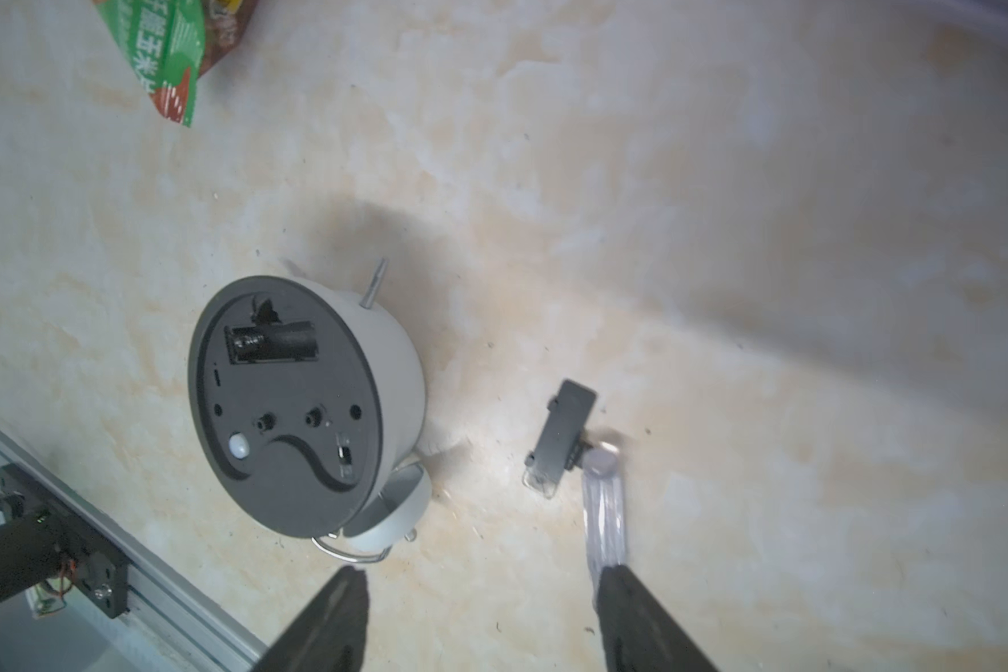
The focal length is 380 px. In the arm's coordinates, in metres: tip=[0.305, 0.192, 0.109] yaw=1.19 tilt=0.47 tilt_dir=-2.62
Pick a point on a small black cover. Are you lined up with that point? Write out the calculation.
Small black cover: pixel (563, 438)
Spot straight below the gripper: (560, 431)
Offset right in the picture: about 0.001 m
Offset up in the picture: about -0.003 m
Picture right, in the arm's axes = (cos(yaw), sin(yaw)) = (cos(1.19), sin(1.19)) = (0.372, 0.928)
Picture up, in the arm's axes = (-sin(yaw), cos(yaw)) = (-0.928, 0.372)
Move = offset right * picture right + offset up * picture up = 0.001 * (0.372, 0.928) + (-0.003) * (-0.928, 0.372) = (0.003, 0.000) m
Target = tip + move = (0.305, 0.192) + (0.003, 0.000) = (0.308, 0.192) m
Length of the move = sqrt(0.003^2 + 0.000^2) = 0.003 m
Lined up (within 0.02 m)? 0.003 < 0.02, so yes
